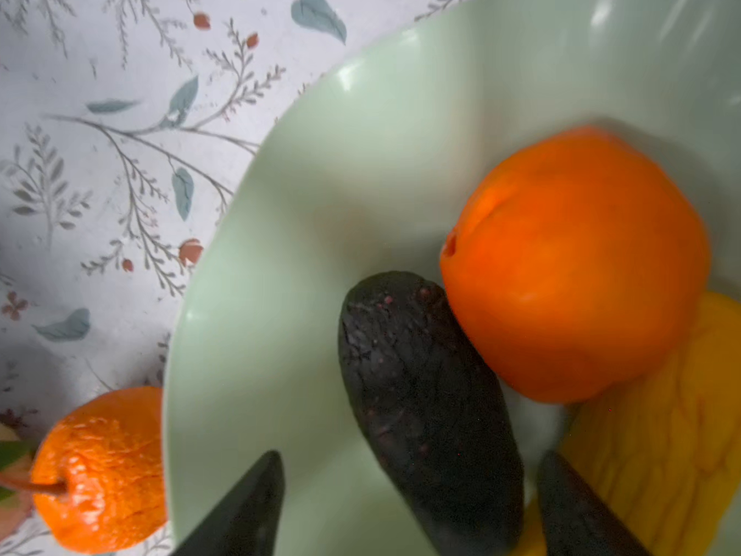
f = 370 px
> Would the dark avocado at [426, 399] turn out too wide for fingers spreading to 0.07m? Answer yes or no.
no
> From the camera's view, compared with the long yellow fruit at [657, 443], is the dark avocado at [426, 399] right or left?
left
